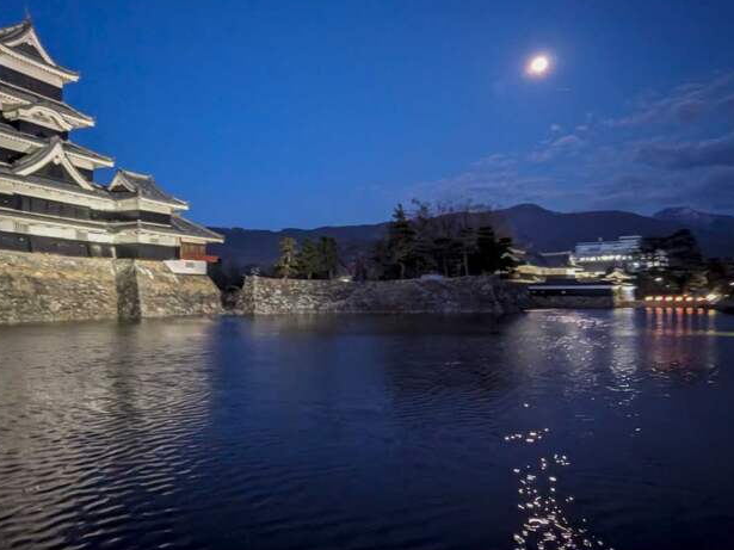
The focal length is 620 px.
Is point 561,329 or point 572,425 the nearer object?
point 572,425

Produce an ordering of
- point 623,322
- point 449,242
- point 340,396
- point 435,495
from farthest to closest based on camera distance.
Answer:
point 449,242 → point 623,322 → point 340,396 → point 435,495

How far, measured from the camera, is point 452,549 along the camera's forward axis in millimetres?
4481

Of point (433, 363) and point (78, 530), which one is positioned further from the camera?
point (433, 363)

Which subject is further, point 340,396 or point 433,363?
point 433,363

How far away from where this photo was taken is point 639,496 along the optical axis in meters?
5.90

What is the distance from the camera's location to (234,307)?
4761cm

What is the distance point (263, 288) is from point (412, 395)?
38.0 m

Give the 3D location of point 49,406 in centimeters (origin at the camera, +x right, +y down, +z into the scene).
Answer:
(-476, 198, 880)

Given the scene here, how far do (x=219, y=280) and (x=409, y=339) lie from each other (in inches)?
1647

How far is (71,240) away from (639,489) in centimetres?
3537

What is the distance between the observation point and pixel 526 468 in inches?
261

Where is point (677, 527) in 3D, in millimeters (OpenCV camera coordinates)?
(2320, 1925, 5183)

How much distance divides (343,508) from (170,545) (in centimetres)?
151

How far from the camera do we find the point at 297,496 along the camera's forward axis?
5447mm

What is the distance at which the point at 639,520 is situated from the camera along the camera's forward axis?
5.30m

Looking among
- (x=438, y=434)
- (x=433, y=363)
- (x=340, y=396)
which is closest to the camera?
(x=438, y=434)

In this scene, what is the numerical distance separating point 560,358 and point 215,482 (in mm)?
13188

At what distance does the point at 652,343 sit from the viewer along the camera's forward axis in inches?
909

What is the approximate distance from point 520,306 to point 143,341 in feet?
145

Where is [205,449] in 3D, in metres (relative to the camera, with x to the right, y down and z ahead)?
(-1.82, 1.97, 6.87)

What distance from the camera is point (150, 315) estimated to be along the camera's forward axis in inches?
1457

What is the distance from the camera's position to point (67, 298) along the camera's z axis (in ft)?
106
